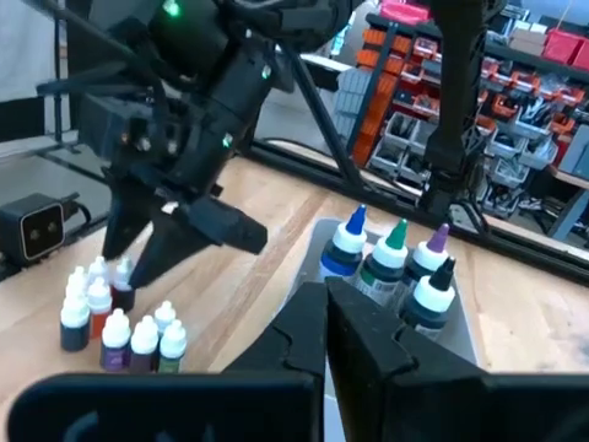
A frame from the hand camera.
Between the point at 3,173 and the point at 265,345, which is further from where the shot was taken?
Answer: point at 3,173
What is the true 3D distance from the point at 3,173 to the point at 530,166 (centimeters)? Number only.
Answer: 268
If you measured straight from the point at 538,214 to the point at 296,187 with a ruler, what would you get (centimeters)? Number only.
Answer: 270
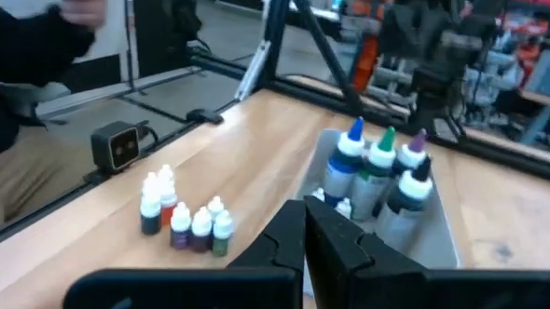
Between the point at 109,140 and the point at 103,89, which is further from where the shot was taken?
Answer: point at 103,89
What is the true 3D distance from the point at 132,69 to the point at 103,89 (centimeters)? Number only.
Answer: 32
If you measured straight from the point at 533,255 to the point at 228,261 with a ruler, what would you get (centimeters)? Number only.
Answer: 38
